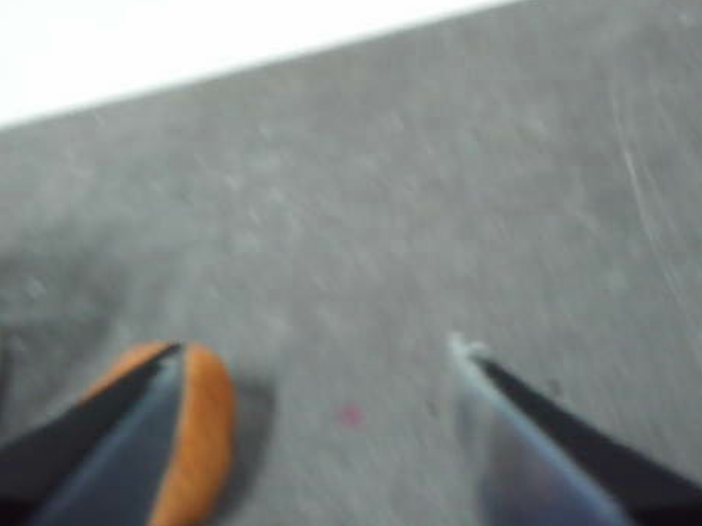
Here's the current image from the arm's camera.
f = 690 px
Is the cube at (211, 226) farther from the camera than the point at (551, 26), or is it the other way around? I don't see any cube in this image.
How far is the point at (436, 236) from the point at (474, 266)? Somewhere around 4 cm.
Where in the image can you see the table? (441, 211)
